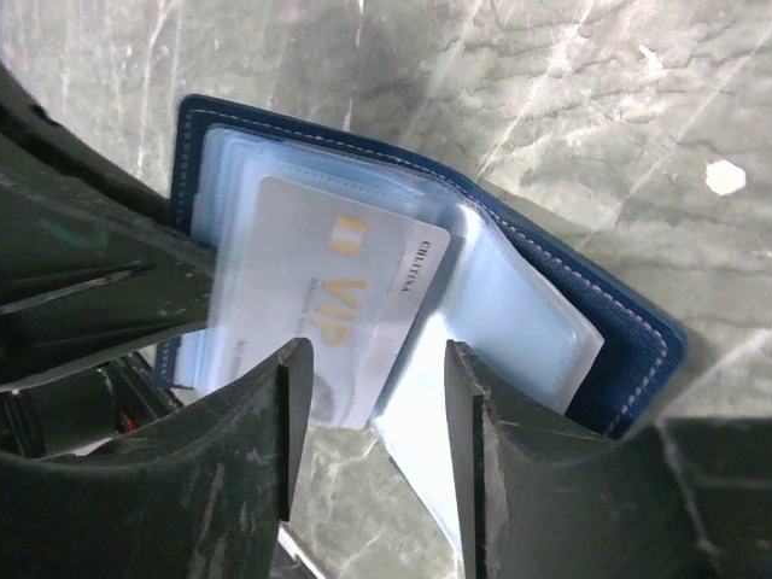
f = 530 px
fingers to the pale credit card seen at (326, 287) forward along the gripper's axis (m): 0.014
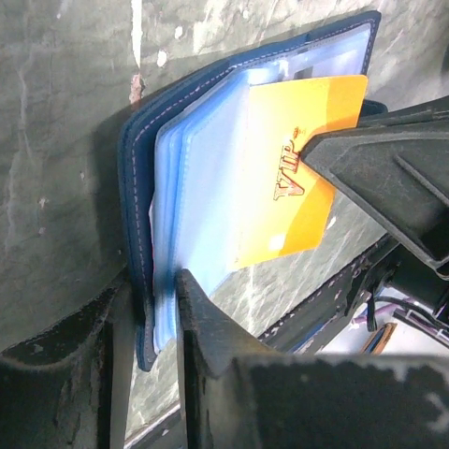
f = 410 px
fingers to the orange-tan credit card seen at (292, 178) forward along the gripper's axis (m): 0.043
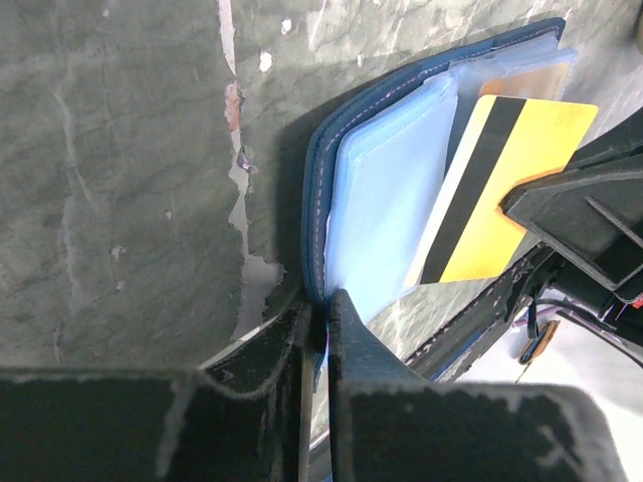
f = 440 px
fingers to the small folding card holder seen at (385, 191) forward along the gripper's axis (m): 0.014
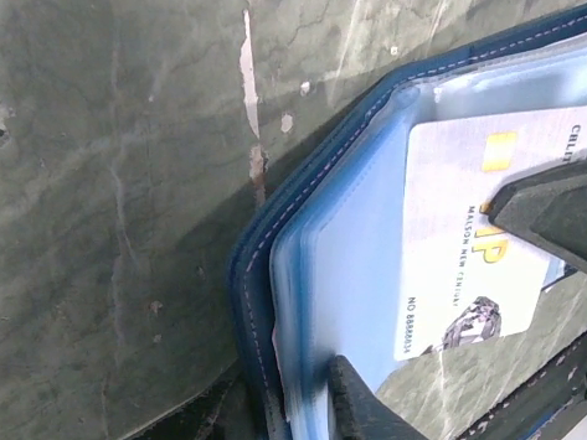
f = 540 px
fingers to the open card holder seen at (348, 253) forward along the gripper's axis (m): 0.010
